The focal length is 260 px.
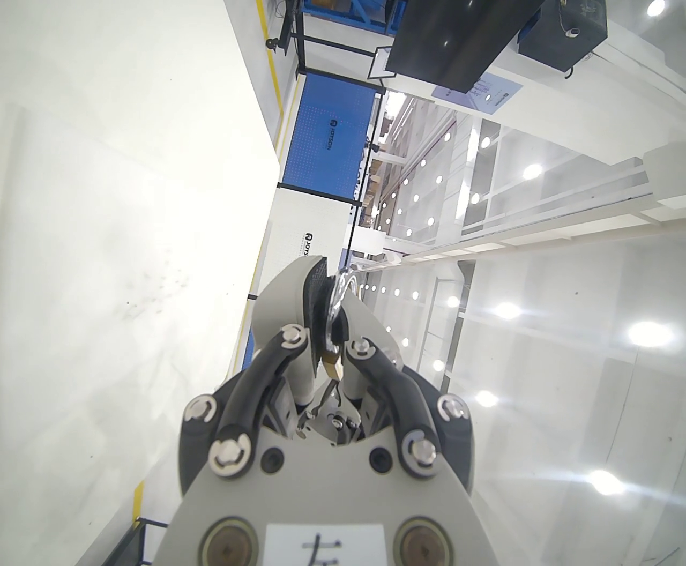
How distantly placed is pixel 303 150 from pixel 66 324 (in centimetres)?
329.5

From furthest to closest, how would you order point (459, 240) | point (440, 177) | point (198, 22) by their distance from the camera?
point (440, 177)
point (459, 240)
point (198, 22)

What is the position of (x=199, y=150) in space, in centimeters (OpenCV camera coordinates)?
(-14.6, -14.4, 27.4)

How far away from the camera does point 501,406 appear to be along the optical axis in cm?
638.0

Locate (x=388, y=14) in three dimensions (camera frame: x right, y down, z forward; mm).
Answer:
(414, -2001, 1773)

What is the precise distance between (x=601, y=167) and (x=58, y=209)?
24.121 feet

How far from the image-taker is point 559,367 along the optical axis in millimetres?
5341

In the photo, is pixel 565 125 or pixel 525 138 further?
pixel 525 138

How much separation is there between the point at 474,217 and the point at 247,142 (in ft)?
28.128

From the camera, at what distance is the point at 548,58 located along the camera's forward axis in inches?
84.15

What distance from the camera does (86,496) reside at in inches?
8.82

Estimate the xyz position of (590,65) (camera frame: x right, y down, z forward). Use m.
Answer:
(2.702, -2.283, 2.315)

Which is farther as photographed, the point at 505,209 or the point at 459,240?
the point at 459,240

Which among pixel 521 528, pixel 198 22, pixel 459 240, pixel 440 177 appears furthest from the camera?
pixel 440 177

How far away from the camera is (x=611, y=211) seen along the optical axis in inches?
159.90

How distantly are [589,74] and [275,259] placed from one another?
12.981 ft

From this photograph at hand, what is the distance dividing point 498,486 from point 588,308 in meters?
4.794

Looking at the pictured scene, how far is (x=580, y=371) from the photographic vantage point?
4.972 meters

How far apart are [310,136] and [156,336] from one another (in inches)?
129.31

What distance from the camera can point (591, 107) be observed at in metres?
2.390

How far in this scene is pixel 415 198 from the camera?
964.4 cm

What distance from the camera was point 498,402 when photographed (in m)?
6.500

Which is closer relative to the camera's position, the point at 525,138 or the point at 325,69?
the point at 325,69
